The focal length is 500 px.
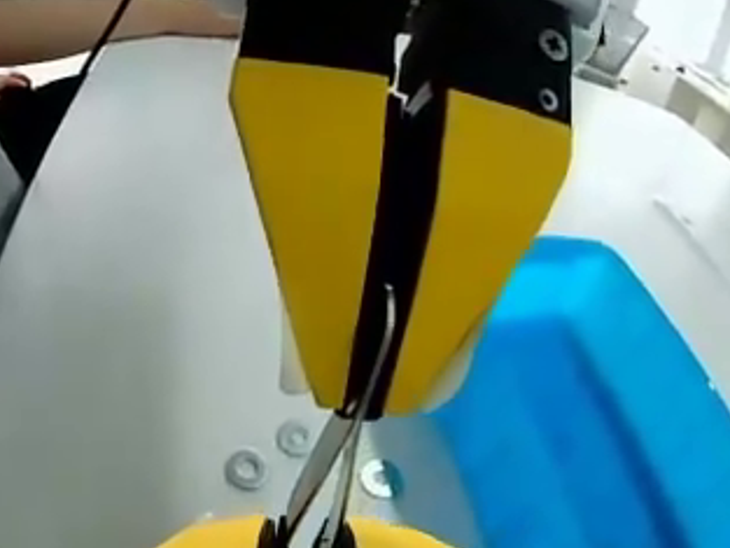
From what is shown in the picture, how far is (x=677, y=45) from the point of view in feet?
11.92

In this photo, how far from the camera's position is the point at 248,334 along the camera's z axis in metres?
0.21

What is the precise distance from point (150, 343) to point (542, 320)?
0.642 feet

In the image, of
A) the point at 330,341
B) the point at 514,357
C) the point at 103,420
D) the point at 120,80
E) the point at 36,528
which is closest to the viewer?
the point at 330,341

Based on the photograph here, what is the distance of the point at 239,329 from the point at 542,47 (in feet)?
0.57

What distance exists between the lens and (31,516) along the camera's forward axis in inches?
4.82

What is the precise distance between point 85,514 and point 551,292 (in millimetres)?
232

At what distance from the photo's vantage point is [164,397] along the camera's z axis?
0.17m

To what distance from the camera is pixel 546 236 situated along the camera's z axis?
225 millimetres

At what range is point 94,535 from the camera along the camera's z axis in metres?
0.13

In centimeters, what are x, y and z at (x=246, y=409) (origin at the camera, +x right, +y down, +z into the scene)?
(-4.5, 5.2, 18.0)

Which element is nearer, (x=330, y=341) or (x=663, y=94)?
(x=330, y=341)

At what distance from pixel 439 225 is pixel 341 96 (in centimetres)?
2.1

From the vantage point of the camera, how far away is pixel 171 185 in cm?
28.0

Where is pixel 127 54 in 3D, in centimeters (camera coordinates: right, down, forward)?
(-24.8, -24.1, 44.8)

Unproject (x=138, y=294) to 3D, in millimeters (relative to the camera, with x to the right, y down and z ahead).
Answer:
(-103, 9, 210)

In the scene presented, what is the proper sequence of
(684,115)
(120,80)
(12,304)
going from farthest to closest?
(684,115)
(120,80)
(12,304)

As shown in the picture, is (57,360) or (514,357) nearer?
(57,360)

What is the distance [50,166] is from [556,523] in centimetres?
33.3

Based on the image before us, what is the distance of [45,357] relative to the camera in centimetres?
17.1

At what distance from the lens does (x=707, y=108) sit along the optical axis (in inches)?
95.08

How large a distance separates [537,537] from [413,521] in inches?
1.87

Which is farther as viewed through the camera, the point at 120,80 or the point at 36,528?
the point at 120,80
